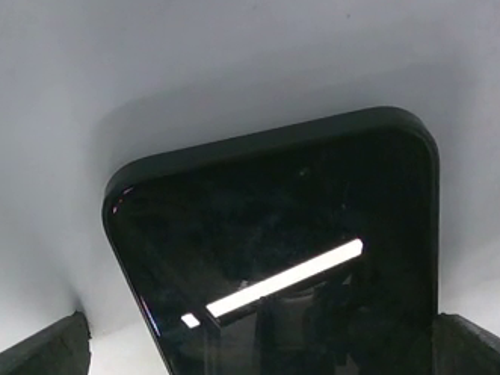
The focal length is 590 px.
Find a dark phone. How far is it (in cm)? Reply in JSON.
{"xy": [278, 250], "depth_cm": 13.5}
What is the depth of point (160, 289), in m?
0.138
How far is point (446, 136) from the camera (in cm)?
13.2
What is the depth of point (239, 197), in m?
0.125
